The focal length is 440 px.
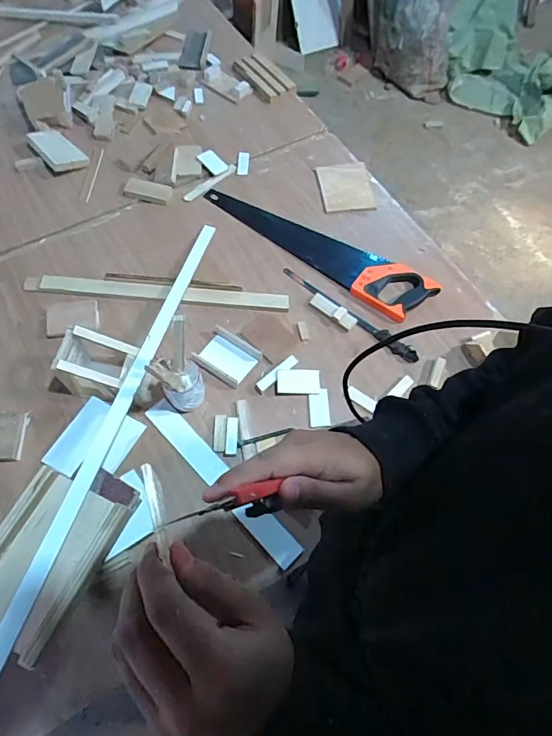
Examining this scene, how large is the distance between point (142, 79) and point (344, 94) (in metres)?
1.550

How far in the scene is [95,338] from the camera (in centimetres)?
70.2

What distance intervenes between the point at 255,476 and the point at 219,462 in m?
0.441

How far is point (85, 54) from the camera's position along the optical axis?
1.144 metres

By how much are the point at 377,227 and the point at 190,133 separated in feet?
1.678

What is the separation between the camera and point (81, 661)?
24.12 inches

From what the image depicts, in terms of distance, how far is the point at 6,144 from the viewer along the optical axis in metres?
1.046

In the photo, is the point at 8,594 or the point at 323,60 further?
the point at 323,60

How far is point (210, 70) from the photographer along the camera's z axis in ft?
3.701

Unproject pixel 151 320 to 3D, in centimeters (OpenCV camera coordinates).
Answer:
(-23.8, -8.9, 83.6)

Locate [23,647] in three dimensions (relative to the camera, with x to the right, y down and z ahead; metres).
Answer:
(-0.296, 0.329, 0.502)

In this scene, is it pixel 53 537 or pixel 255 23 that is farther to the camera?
pixel 255 23

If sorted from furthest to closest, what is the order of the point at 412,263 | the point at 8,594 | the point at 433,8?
the point at 433,8, the point at 412,263, the point at 8,594

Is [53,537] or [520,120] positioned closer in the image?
[53,537]

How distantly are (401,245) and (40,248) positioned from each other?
736 mm

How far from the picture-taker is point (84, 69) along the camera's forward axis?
3.684 feet

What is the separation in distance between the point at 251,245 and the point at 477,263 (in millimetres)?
1374

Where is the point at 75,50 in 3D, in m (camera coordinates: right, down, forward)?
(-0.515, -0.815, 1.140)

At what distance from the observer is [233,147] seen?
1054 mm

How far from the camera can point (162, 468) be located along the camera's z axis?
70.1 cm

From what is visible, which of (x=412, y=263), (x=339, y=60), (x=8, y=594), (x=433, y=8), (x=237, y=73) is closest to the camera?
(x=8, y=594)

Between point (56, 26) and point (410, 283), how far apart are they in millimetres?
1221

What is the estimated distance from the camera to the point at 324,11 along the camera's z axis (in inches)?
91.81
